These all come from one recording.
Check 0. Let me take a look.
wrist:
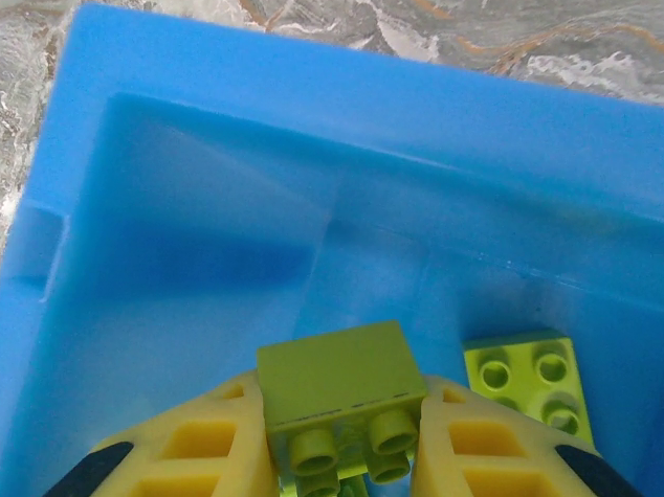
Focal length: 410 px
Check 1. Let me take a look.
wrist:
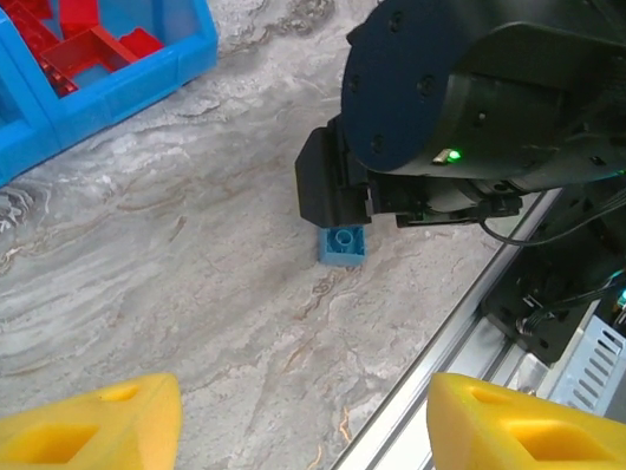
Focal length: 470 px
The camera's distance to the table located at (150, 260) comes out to 33.7 centimetres.
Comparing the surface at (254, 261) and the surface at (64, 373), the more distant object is the surface at (254, 261).
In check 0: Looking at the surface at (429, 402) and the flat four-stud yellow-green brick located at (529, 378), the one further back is the flat four-stud yellow-green brick located at (529, 378).
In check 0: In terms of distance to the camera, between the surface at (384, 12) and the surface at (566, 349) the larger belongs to the surface at (384, 12).
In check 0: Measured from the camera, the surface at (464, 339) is 14.5 centimetres away.
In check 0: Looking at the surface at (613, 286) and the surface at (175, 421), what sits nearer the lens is the surface at (175, 421).
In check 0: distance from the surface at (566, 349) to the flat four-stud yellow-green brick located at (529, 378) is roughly 1.4 centimetres
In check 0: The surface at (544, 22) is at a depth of 14.7 centimetres.
